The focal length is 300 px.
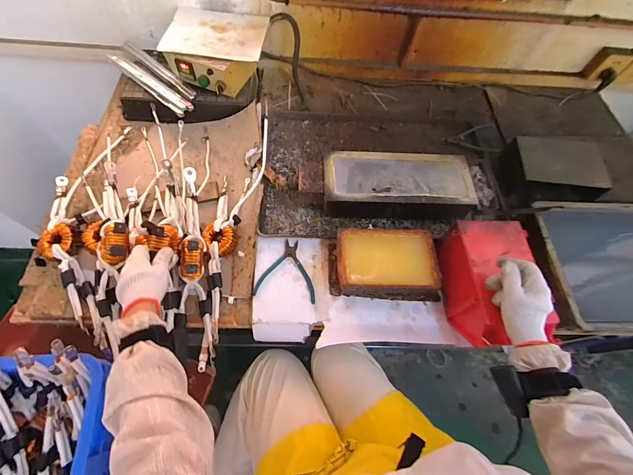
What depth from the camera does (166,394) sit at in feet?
1.186

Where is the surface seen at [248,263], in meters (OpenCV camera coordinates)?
(-0.150, 0.057, 0.662)

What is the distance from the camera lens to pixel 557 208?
27.13 inches

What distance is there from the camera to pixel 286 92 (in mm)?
946

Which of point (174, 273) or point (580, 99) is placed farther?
point (580, 99)

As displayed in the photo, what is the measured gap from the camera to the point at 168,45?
0.778 meters

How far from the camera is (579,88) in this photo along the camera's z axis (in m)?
1.069

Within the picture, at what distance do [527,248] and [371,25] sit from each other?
2.484 feet

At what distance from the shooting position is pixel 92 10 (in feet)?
2.867

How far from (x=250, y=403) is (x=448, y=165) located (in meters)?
0.698

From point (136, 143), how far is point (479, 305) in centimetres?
91.5

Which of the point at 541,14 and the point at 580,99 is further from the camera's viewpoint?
the point at 580,99

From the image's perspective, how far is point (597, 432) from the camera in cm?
35.9

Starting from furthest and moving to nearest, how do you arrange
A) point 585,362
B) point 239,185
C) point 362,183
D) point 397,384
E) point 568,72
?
point 585,362 > point 397,384 > point 568,72 > point 239,185 > point 362,183

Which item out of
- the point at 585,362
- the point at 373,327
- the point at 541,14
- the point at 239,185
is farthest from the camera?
the point at 585,362

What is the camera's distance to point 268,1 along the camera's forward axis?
0.836 meters

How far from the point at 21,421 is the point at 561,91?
1726 mm

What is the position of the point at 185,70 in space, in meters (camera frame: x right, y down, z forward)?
(-0.350, -0.446, 0.809)

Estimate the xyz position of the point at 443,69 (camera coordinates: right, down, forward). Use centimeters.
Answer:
(43.8, -57.9, 104.0)

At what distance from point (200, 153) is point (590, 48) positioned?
4.280 feet

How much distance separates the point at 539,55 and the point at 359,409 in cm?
122.5

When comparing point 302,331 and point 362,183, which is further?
point 362,183

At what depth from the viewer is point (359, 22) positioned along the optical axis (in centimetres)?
88.4
